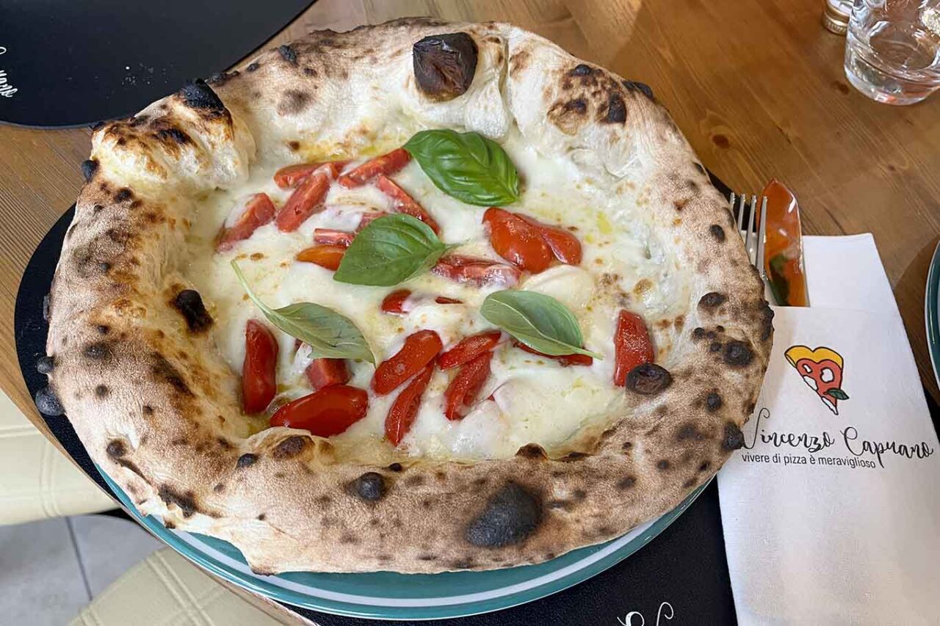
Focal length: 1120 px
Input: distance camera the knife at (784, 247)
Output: around 0.580 m
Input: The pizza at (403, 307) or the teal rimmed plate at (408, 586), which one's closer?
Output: the teal rimmed plate
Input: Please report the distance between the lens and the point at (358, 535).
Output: around 0.444 m
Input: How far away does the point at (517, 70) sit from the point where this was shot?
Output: around 0.598 m
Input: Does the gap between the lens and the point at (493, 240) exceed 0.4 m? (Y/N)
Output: Y
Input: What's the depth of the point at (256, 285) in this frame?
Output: around 0.544 m
